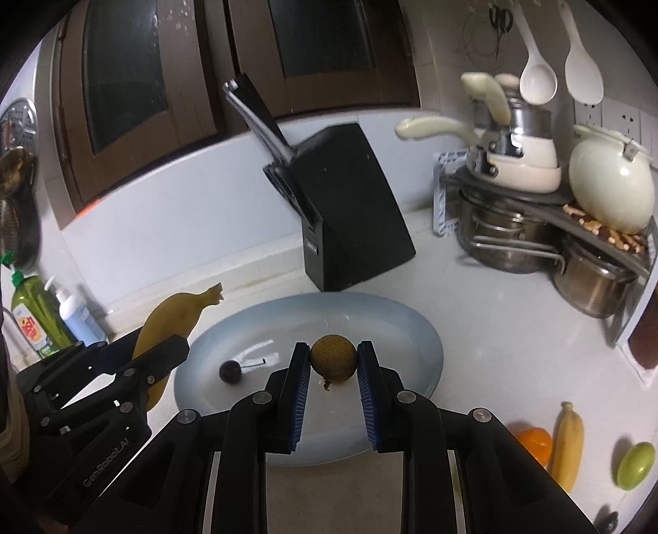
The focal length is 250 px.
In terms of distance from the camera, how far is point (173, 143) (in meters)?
0.30

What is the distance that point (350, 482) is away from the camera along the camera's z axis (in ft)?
0.53

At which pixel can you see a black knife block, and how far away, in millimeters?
(346, 206), 309 millimeters

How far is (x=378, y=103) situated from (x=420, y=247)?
30.2cm

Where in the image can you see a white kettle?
[608,185]

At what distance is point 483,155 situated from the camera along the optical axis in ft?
0.95

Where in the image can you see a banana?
[570, 444]

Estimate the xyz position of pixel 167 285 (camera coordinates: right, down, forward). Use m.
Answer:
(-0.298, 0.006, 0.388)

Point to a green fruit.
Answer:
(636,463)

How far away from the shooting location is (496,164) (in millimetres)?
277

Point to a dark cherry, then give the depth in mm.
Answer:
[228,370], 254 mm

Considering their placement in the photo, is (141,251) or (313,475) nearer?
(313,475)

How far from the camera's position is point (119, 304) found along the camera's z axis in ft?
1.21

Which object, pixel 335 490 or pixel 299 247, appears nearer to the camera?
pixel 335 490

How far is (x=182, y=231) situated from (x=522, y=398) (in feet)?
1.68

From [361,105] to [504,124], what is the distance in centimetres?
27.4

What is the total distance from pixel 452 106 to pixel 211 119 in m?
0.44

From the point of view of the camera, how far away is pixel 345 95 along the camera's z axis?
380 mm

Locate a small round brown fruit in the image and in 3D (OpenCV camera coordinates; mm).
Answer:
[332, 359], at (0, 34, 108)

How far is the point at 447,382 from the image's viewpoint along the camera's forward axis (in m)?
0.23

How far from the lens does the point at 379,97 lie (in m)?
0.40

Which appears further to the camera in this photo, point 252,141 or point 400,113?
point 400,113

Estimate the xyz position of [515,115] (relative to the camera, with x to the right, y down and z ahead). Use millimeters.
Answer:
(252, -231, 223)
